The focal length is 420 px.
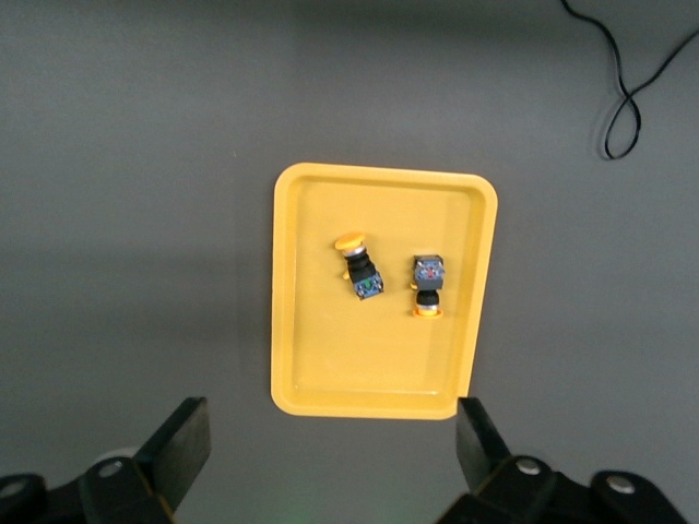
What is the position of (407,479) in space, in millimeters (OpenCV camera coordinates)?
(85, 331, 643)

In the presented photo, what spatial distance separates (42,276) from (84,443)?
252 millimetres

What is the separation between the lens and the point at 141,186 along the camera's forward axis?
20.24 inches

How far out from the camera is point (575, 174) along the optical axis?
1.740 ft

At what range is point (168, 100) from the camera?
0.490 metres

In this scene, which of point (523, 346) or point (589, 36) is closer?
point (589, 36)

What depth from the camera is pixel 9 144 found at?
1.626 ft

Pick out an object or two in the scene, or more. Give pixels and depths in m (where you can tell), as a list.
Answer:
- yellow tray [382, 371]: 0.592 m
- loose black cable [628, 96]

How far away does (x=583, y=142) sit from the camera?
0.520 metres

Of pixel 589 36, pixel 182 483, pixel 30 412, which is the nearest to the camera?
pixel 182 483

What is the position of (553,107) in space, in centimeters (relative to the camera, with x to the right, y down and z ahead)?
(24.3, -18.9, 50.8)

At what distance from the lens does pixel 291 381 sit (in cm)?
58.0

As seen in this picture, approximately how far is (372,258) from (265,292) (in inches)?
5.79

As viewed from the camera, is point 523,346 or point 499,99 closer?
point 499,99

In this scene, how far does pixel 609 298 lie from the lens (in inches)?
22.71

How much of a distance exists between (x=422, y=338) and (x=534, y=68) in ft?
1.200

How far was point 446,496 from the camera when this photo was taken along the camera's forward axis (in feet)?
2.143
